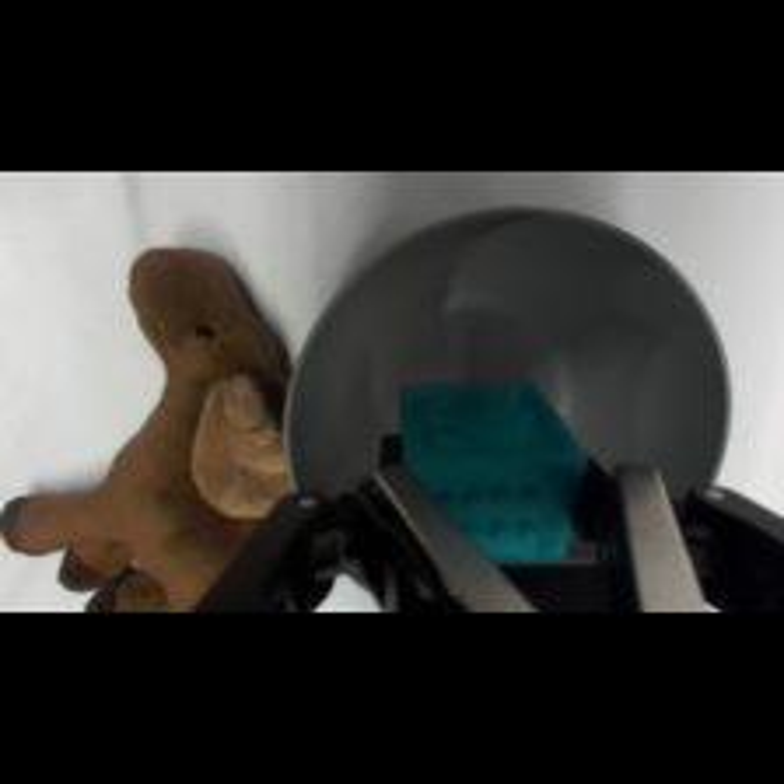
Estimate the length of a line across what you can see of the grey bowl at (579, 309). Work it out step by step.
Real span ~ 15.4 cm
Opposite edges: (306, 350), (723, 354)
Apparent span = sqrt((723 - 306)**2 + (354 - 350)**2) = 417 px
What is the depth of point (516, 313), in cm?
20.4
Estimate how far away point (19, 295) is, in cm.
20.8
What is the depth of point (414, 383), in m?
0.214
